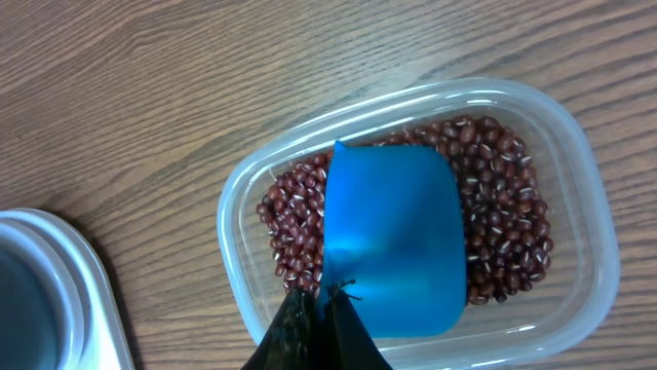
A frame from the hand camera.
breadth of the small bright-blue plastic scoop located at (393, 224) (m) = 0.049
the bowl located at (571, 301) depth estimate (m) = 0.132
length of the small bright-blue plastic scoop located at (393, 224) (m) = 0.071
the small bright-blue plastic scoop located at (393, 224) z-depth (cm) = 11.2
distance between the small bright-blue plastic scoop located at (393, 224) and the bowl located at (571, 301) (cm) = 8.5
